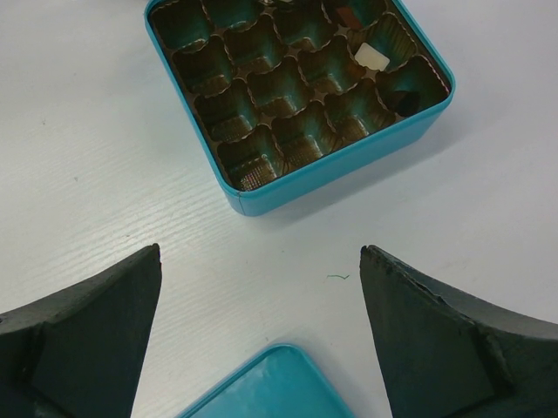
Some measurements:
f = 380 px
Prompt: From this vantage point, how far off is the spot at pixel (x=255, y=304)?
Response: Around 11.4 inches

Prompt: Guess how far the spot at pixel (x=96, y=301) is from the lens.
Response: Around 3.5 inches

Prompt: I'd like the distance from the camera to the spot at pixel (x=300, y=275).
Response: Around 11.6 inches

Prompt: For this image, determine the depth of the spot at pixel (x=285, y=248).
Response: Around 11.8 inches

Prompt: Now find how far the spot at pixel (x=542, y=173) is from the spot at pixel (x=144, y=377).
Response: Around 14.0 inches

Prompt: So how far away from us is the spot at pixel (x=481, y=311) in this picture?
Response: Around 3.3 inches

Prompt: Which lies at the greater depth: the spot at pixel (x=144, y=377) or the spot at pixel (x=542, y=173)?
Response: The spot at pixel (x=542, y=173)

